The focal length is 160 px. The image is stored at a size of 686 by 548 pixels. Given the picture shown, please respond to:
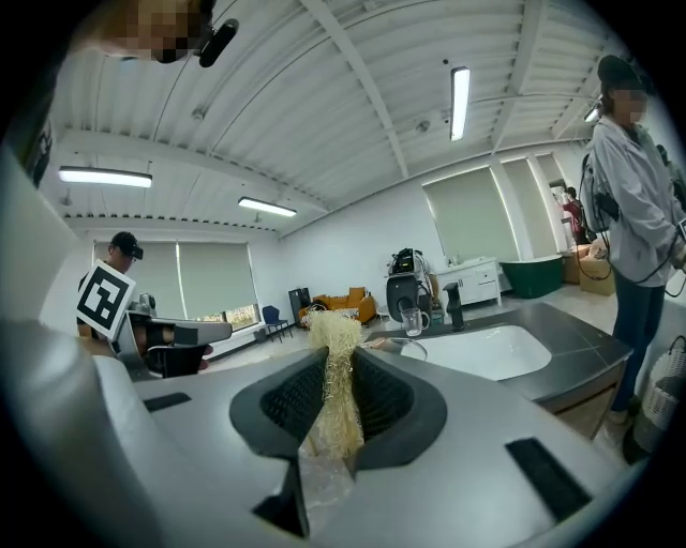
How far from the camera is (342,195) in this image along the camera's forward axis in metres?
3.453

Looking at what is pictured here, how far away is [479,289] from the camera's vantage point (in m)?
2.143

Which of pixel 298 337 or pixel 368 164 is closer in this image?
pixel 368 164

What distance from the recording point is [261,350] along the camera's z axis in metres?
2.881

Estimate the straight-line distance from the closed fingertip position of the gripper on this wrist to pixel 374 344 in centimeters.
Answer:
44.6

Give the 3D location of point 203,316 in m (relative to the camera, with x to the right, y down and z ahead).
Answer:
(-2.973, 0.969, 2.743)

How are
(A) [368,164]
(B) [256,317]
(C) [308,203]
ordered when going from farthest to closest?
(B) [256,317] → (C) [308,203] → (A) [368,164]

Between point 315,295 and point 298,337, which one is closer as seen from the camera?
point 298,337

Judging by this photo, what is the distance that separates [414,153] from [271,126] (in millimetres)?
2317

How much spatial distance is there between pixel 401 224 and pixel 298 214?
8.276 ft

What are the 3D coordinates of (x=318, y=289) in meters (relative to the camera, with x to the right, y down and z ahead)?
(-0.632, 0.489, 4.159)

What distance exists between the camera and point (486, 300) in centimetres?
232.2

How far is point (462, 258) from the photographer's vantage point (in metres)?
2.686

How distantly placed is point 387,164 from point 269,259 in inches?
147.27

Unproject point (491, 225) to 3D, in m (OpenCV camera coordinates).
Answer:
(2.829, -0.870, 2.393)

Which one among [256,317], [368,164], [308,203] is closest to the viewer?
[368,164]

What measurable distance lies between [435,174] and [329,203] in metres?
2.394

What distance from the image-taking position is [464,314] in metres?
2.185

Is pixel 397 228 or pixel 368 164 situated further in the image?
pixel 397 228

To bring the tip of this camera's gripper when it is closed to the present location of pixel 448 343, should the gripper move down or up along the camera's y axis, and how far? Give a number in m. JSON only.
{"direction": "down", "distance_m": 0.201}

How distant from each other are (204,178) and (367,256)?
10.669ft

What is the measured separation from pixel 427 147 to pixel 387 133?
1107 mm

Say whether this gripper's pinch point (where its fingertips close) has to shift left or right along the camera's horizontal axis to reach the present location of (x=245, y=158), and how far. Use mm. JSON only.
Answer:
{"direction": "left", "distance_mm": 1284}

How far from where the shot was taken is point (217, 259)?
326.9 cm

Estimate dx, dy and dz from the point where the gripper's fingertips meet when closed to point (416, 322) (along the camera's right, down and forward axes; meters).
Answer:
(0.302, 0.157, 0.498)

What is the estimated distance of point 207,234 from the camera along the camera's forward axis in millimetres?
3070

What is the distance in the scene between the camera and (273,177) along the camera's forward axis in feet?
7.452
